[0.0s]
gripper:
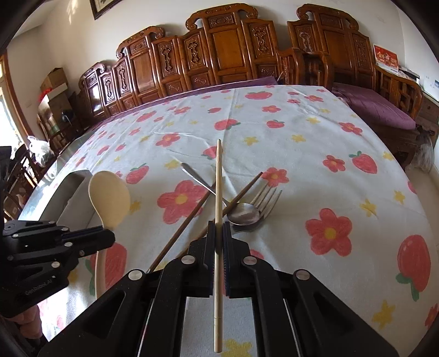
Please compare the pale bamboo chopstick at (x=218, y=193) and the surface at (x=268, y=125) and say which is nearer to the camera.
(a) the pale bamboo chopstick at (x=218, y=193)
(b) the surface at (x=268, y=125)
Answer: a
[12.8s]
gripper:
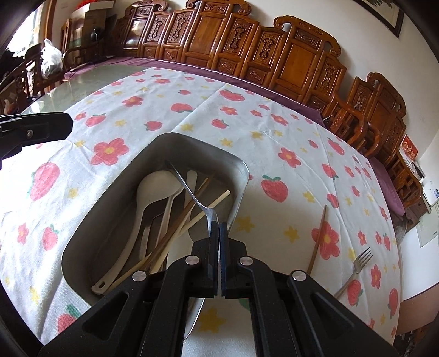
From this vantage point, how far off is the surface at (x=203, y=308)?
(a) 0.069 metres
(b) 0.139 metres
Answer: b
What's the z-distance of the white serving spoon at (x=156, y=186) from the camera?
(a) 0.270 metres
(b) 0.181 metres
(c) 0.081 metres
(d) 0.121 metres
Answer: b
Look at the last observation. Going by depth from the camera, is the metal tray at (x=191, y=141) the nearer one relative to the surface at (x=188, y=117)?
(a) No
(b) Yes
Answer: b
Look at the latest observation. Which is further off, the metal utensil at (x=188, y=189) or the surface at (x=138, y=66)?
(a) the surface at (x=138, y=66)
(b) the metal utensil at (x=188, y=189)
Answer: a
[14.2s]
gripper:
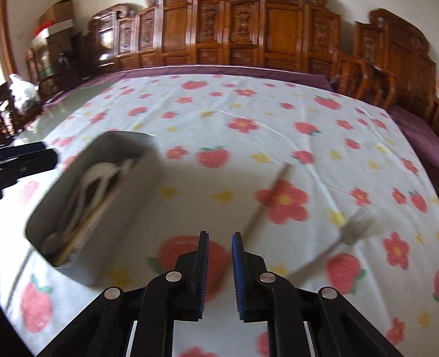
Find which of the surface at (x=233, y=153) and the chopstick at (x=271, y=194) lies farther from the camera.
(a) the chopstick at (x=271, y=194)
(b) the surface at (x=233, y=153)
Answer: b
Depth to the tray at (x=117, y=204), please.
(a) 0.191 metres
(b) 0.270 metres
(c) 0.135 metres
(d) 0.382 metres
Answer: a
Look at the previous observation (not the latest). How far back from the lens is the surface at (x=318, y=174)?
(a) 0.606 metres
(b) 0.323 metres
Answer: b
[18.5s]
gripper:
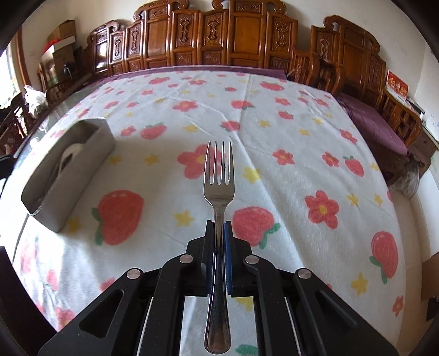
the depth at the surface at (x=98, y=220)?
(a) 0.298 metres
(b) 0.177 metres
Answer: b
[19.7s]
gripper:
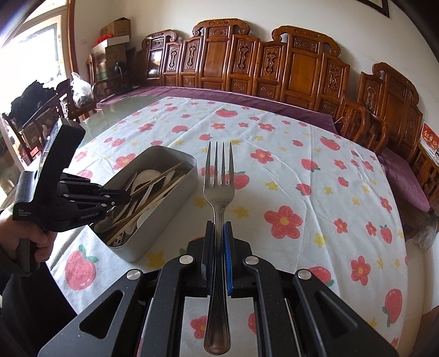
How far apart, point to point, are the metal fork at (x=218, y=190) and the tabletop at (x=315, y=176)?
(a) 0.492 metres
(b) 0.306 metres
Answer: b
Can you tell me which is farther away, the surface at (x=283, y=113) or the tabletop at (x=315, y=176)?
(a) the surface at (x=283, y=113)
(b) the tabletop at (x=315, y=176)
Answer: a
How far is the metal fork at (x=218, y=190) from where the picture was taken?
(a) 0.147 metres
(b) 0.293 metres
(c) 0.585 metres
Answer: a
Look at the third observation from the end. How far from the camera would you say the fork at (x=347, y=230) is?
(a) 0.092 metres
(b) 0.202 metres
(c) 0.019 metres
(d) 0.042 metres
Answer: b
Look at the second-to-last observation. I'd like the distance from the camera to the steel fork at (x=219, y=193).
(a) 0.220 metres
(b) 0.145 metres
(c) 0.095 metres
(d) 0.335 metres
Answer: b
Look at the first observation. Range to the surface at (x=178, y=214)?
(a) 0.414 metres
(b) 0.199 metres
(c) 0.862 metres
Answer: b
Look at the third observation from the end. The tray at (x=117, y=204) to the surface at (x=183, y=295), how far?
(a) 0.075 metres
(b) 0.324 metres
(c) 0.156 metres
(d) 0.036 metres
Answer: c
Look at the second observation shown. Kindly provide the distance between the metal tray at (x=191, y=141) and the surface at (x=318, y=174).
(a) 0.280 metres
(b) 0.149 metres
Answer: a
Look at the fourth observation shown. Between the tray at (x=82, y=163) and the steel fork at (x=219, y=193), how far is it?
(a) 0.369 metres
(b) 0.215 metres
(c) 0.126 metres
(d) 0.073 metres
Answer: b
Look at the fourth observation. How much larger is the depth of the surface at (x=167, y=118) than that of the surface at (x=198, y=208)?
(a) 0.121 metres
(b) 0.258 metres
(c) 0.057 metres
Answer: a
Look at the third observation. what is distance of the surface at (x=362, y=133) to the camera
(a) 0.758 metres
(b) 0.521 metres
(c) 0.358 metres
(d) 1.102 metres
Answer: c
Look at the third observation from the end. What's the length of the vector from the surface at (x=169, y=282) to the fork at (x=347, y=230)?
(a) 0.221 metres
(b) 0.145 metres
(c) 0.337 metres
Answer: a
